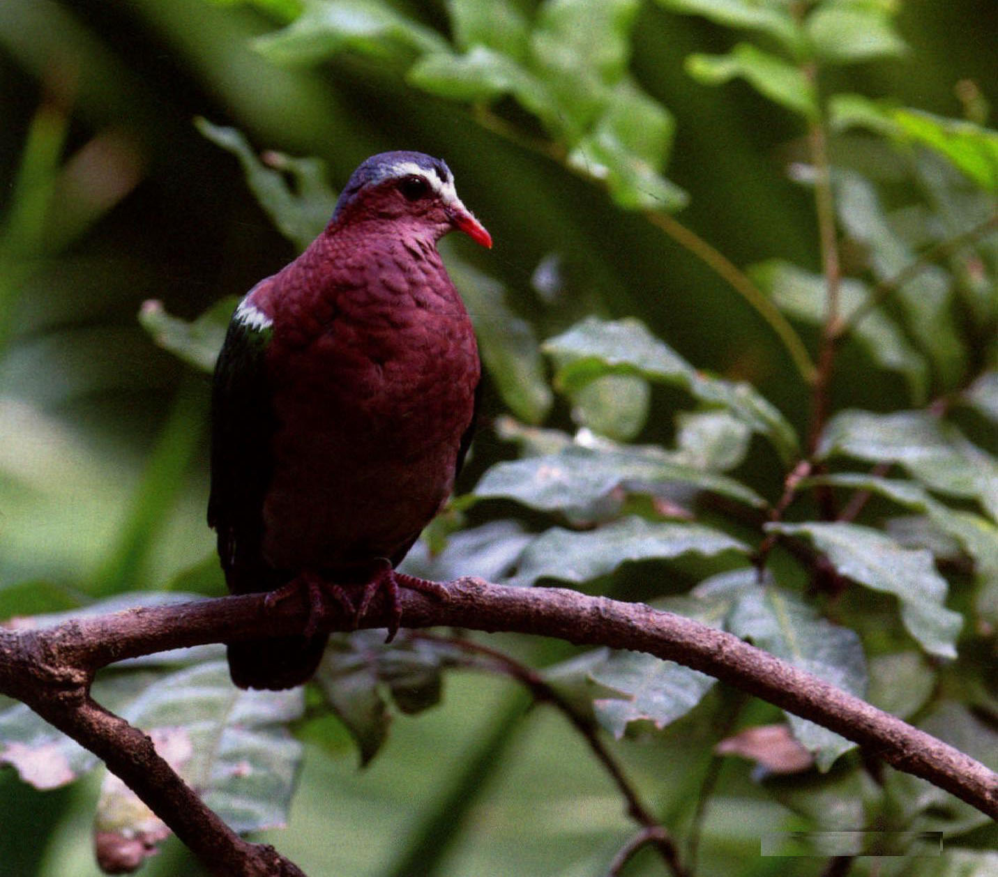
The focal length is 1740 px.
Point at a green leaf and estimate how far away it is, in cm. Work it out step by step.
Pixel: (598, 477)
Edges: (478, 483), (757, 495)
Size in the image = √((757 - 478)² + (495 - 483)²) = 279 px
Real size ≈ 9.2 cm
Depth = focal length × real size / size in the image = 1740 × 9.2 / 279 = 57.4 cm
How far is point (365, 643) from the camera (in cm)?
62.1
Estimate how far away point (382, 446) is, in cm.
47.0
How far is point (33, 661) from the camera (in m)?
0.43
